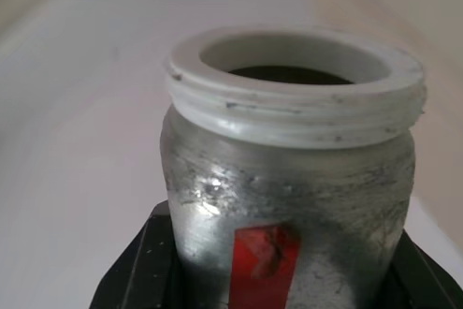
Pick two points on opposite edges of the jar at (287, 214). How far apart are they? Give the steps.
Physical size ~ 4.0 cm
Edges: (169, 205), (404, 224)
Apparent size = sqrt((404 - 169)**2 + (224 - 205)**2) = 236 px
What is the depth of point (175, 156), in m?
0.060
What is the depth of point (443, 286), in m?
0.064
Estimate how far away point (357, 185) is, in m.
0.055
